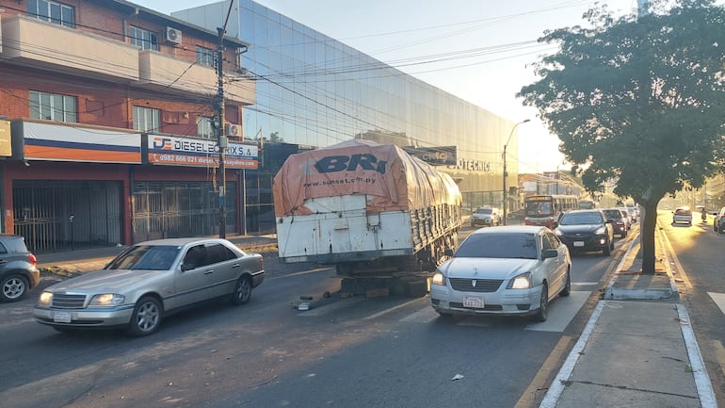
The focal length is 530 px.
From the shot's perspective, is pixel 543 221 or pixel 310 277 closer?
pixel 310 277

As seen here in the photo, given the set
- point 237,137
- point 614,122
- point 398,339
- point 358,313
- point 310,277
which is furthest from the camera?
point 237,137

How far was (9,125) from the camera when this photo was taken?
16781 mm

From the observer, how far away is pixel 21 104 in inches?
731

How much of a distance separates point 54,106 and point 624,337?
20.3m

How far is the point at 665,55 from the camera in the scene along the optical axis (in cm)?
1073

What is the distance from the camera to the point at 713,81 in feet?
34.3

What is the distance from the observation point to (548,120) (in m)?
12.4

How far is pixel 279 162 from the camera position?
32344 millimetres

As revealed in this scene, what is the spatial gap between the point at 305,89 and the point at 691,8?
27.4 meters

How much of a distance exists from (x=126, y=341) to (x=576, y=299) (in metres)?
8.14

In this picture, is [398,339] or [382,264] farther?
[382,264]

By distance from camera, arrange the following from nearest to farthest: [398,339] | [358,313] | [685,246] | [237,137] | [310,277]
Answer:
1. [398,339]
2. [358,313]
3. [310,277]
4. [685,246]
5. [237,137]

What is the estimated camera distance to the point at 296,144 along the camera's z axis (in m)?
33.9

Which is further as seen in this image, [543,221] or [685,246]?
[543,221]

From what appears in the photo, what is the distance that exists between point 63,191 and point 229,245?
1362 centimetres

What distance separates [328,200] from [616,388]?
21.0 ft

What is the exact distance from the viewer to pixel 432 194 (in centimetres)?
1338

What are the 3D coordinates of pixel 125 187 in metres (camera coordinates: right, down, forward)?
(-9.86, -0.71, 22.06)

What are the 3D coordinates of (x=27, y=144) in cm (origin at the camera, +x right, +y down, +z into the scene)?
(-1097, -194, 1736)

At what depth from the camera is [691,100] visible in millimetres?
10844

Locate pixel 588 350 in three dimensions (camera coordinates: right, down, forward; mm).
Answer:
(2685, 1749, 6309)

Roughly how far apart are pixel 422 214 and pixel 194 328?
17.7 ft
